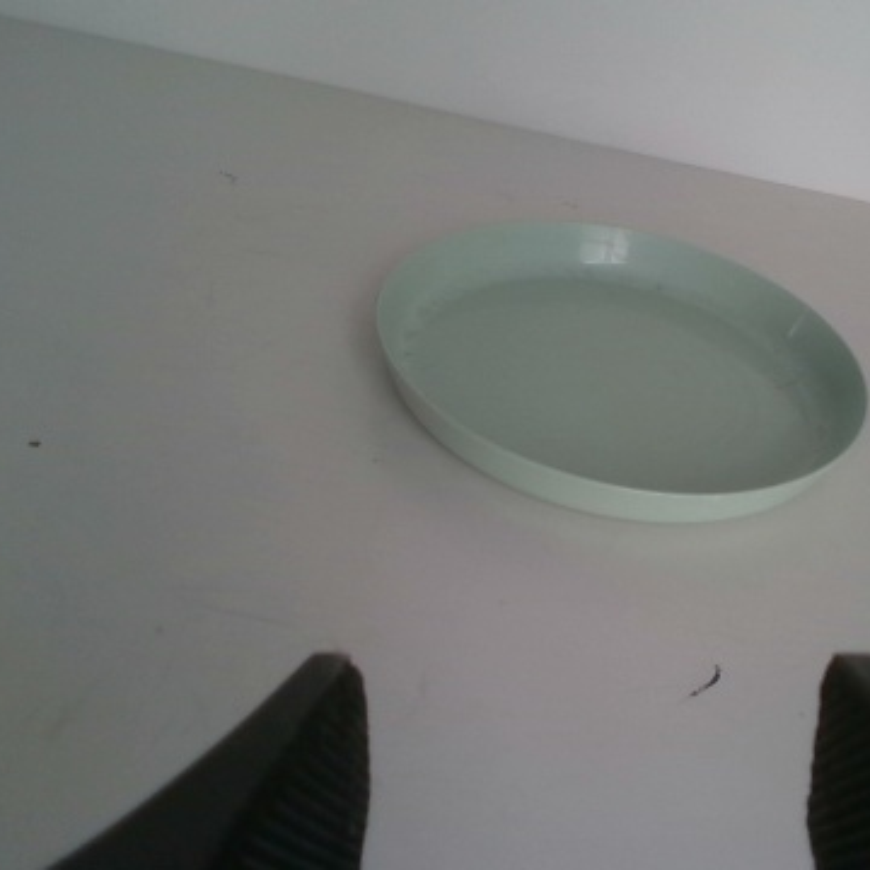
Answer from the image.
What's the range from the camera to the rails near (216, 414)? not visible
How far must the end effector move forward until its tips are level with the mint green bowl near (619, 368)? about 12.2 inches
